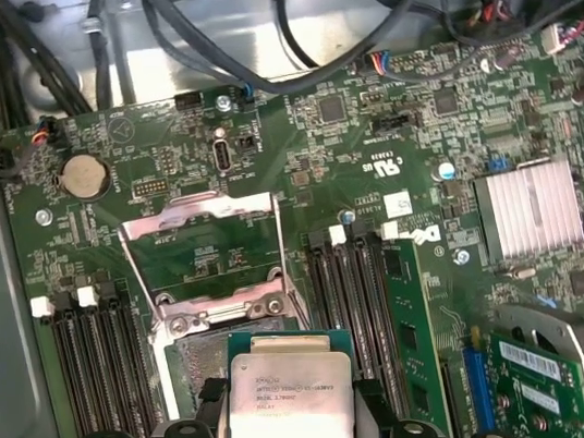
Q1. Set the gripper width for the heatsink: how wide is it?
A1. 48 millimetres

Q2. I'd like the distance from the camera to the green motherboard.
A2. 215 millimetres

